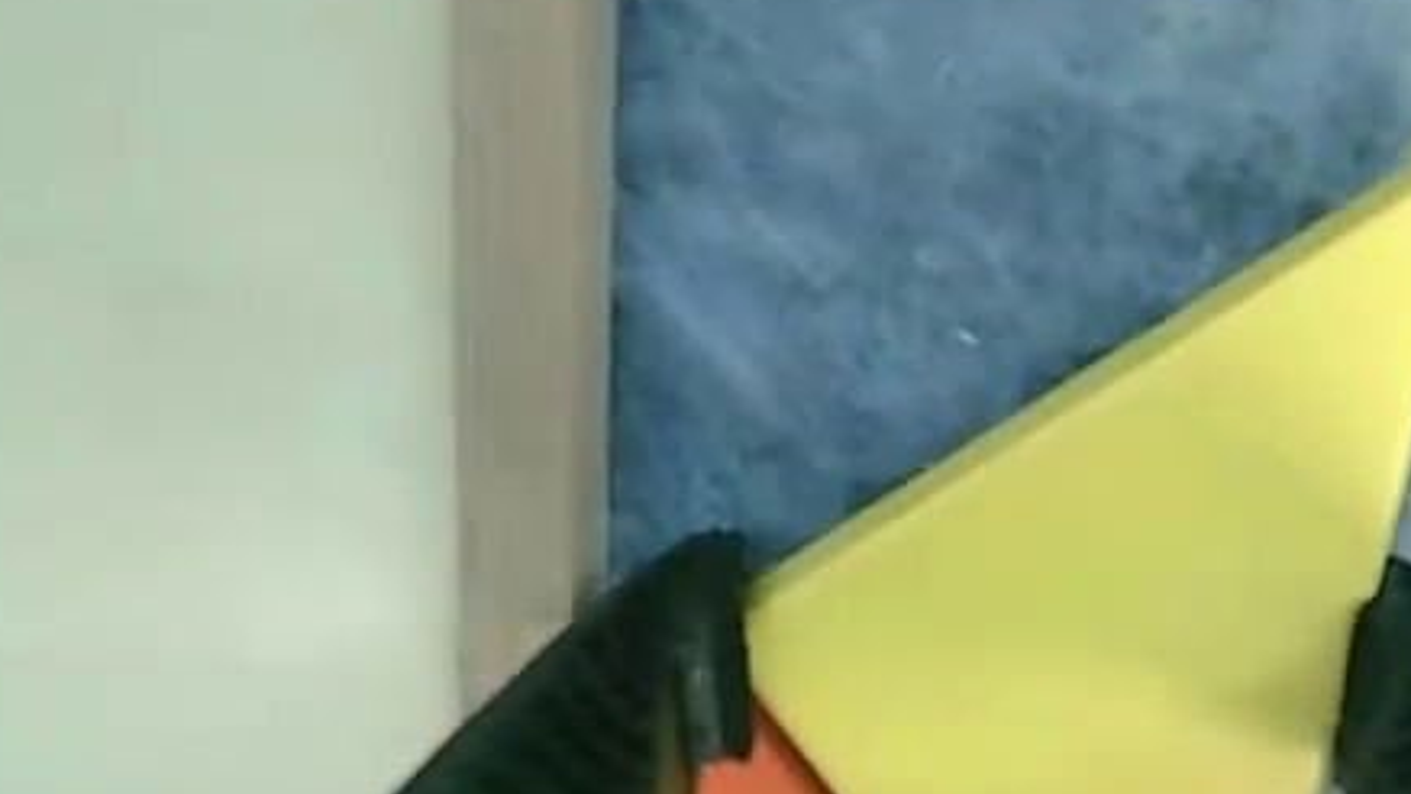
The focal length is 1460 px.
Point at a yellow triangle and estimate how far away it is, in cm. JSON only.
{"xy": [1057, 666], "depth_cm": 12.0}
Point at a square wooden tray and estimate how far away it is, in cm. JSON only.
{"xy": [256, 175], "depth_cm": 13.4}
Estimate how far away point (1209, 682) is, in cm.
11.9
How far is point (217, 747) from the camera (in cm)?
14.8
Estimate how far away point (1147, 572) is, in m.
0.117
